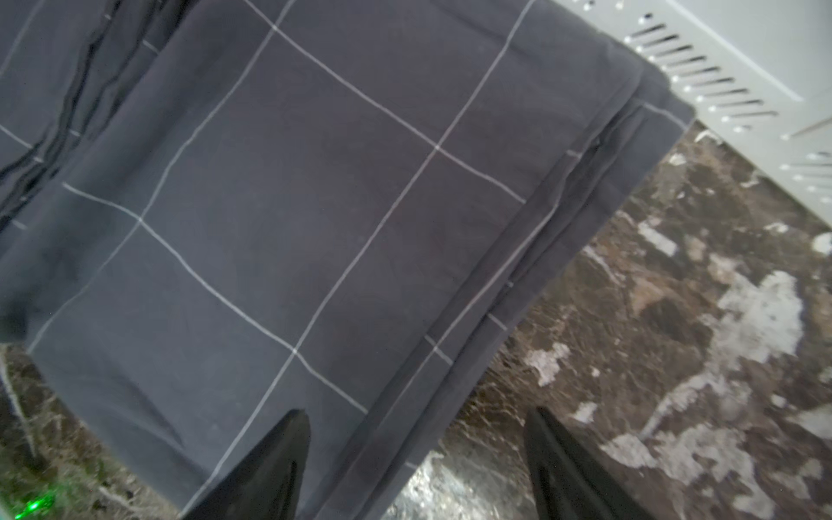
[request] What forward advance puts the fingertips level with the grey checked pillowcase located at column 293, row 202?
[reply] 6.1 cm
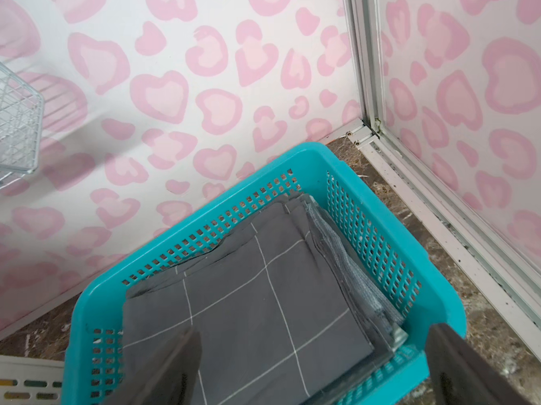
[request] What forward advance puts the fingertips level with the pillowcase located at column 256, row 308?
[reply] 13.2 cm
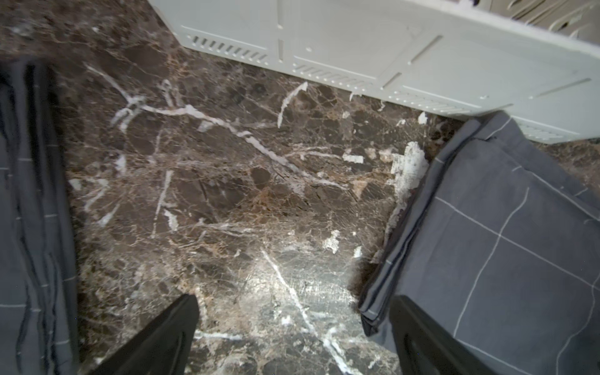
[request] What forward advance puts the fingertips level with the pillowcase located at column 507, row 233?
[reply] 8.9 cm
